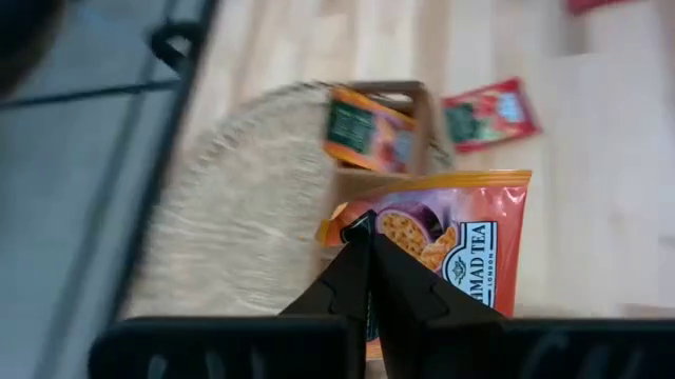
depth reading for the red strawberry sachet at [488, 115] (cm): 32
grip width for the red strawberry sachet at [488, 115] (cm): 7
